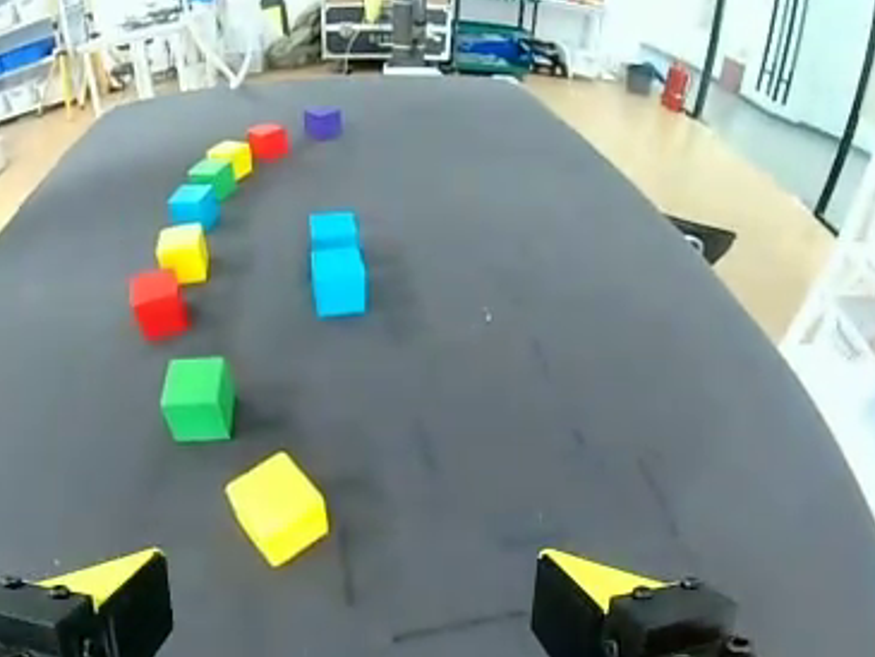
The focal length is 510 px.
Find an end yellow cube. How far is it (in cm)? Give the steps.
Position in the image: (279, 507)
Opposite edges: (246, 531), (316, 484)
Apparent span = √((316 - 246)² + (531 - 484)²) = 84 px
Physical span ≈ 3.3 cm
Depth = focal length × physical span / apparent span = 510 × 3.3 / 84 = 20.0 cm
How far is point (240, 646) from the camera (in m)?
0.180
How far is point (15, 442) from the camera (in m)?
0.243
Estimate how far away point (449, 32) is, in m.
3.080
